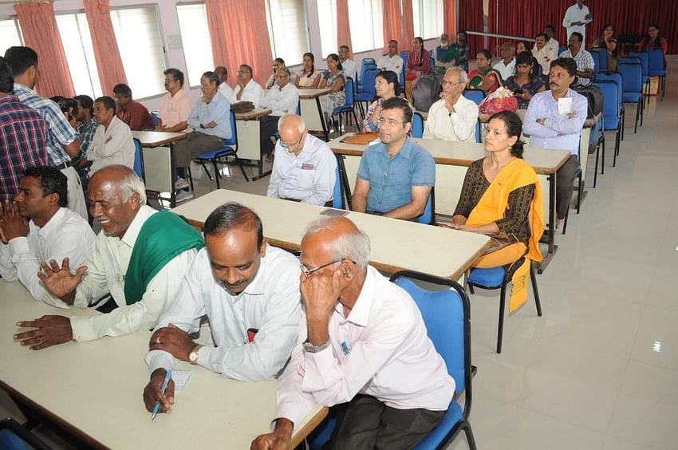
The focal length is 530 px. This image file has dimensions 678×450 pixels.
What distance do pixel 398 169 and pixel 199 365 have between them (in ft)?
6.59

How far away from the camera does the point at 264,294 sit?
74.2 inches

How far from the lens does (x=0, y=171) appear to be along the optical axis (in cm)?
348

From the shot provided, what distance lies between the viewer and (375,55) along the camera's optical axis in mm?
13562

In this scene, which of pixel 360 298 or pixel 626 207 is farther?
pixel 626 207

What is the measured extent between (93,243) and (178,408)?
1182 mm

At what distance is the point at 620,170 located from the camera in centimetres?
582

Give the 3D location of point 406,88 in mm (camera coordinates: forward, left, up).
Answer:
(9484, -1196, 2427)

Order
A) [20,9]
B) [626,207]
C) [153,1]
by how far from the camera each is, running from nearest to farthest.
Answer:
[626,207] → [20,9] → [153,1]

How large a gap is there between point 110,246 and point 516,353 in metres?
2.16

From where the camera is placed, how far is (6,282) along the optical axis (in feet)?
8.32

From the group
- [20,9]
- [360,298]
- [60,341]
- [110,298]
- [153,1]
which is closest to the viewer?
[360,298]

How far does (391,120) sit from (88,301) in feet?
6.51

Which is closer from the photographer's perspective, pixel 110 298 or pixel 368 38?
pixel 110 298

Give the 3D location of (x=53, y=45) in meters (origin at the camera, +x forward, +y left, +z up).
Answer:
(7.02, 3.76, 2.36)

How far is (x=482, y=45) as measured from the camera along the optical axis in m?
17.1

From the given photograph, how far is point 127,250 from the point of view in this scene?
228cm

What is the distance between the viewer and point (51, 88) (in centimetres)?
705

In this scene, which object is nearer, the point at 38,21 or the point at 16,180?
the point at 16,180

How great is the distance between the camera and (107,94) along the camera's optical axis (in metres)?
7.72

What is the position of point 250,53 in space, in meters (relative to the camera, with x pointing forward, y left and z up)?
(9.72, 1.60, 3.11)

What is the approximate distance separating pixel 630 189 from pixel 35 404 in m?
5.29

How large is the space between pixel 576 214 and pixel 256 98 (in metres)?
4.69
